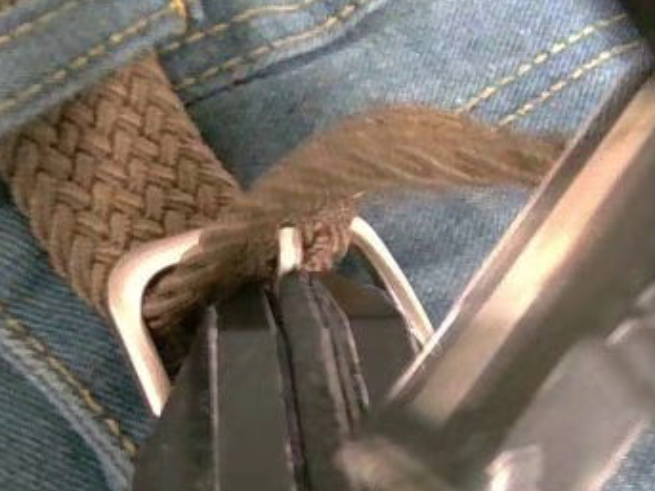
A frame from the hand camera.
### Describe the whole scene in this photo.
A close-up shows blue jeans with a brown woven belt threaded through a belt loop. A silvery metal buckle is partly covered by the belt, and dark gripper fingers reach in from the bottom and right of the view.

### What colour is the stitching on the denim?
Yellow or gold

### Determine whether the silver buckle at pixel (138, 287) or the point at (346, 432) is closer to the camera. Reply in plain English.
The point at (346, 432) is the nearer one.

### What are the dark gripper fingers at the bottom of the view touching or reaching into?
The belt and its buckle

